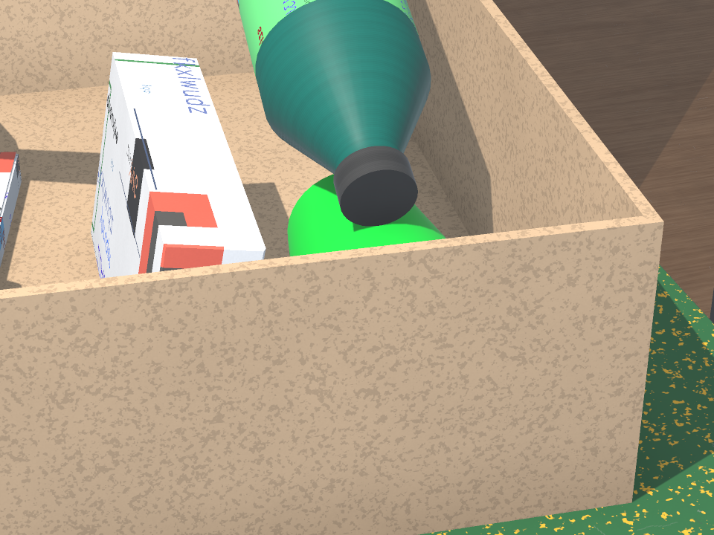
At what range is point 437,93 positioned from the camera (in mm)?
815

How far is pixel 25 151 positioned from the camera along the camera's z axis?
858 millimetres

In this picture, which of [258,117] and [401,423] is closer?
[401,423]

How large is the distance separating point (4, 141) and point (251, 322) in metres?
0.36

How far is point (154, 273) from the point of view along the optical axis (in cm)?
53.6

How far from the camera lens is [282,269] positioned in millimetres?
540

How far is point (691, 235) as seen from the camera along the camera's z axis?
221.1 centimetres

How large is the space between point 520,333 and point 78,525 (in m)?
0.16

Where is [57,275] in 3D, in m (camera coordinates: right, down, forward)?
(-0.133, 0.003, 0.756)

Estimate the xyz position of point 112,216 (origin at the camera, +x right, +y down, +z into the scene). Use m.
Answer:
(-0.103, -0.021, 0.713)

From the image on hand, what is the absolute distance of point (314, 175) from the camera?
83.7 cm

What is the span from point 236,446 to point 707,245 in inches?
66.61

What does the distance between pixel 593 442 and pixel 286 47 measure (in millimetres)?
192

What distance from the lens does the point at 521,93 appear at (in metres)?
0.68

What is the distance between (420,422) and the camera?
585mm

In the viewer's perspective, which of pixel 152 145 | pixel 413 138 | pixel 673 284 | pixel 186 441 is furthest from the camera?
pixel 413 138

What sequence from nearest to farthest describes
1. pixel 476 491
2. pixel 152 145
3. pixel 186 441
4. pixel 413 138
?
pixel 186 441, pixel 476 491, pixel 152 145, pixel 413 138

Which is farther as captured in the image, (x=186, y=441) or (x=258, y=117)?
(x=258, y=117)

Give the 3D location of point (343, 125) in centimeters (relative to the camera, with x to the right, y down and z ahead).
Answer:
(-0.5, -5.4, 64.4)

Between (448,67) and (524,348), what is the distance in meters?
0.24

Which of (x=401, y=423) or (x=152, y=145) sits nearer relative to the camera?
(x=401, y=423)

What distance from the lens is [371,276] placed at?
0.55 m

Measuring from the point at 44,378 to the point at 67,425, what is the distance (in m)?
0.02
